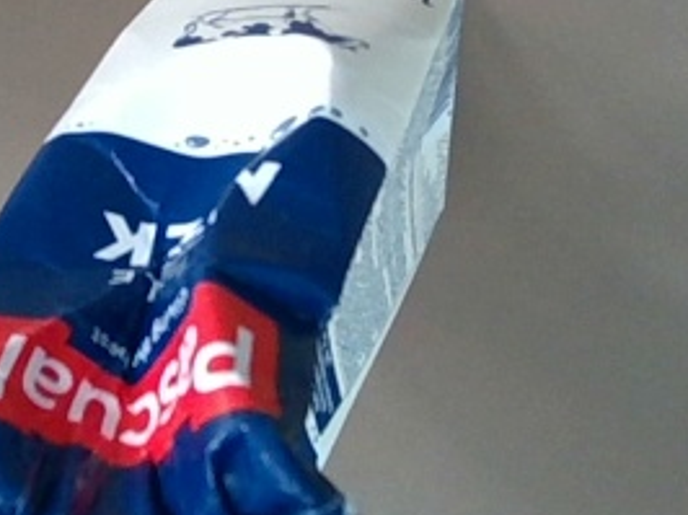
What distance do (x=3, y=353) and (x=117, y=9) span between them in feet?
0.541

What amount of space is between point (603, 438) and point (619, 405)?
1.5 cm

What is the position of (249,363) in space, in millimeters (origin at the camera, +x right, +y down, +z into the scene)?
(-11, 12, 114)

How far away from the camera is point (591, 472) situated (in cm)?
34.5

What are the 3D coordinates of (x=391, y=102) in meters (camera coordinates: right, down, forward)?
(0.008, -0.027, 0.174)

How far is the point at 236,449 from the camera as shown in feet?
0.351

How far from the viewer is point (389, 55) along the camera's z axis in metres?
0.188

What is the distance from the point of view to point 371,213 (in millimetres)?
150

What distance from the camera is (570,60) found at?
0.261 meters

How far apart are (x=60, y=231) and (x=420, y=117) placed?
0.079 metres

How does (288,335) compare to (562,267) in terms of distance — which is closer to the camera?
(288,335)

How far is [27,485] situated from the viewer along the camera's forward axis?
0.111 meters

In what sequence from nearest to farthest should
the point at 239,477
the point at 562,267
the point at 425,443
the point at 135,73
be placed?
the point at 239,477, the point at 135,73, the point at 562,267, the point at 425,443

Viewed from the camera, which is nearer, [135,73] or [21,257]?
[21,257]

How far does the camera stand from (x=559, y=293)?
30.5 cm

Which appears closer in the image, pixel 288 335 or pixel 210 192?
pixel 288 335

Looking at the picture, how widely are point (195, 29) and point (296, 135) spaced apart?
0.048 metres

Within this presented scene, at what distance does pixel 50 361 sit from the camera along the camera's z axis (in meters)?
0.122

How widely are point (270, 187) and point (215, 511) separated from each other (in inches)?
2.03

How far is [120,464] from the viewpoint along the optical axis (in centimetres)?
11.5

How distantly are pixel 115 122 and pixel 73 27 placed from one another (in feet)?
0.394

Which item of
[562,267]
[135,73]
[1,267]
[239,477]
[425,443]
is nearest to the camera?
[239,477]

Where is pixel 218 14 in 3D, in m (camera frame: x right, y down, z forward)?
(-0.025, -0.048, 0.194)
